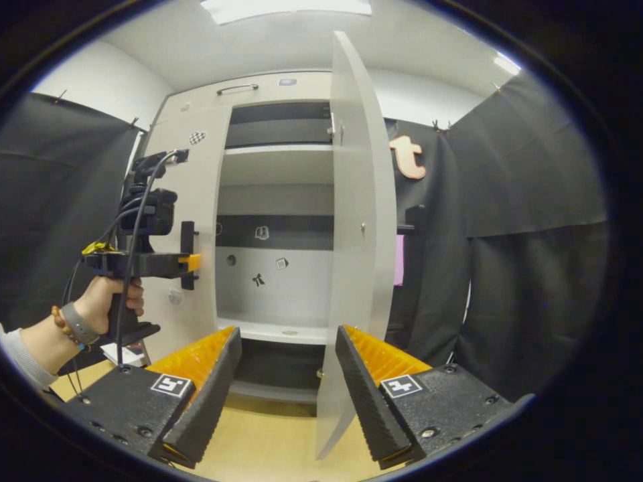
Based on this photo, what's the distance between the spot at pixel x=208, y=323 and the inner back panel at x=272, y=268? ~8.5 in
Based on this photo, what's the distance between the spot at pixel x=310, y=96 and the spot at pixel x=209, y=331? ~15.9 in
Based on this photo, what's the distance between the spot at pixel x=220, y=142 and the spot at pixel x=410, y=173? ~20.6 in
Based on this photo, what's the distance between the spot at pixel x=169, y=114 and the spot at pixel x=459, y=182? ~30.0 in
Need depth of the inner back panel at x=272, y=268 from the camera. ~17.5 in
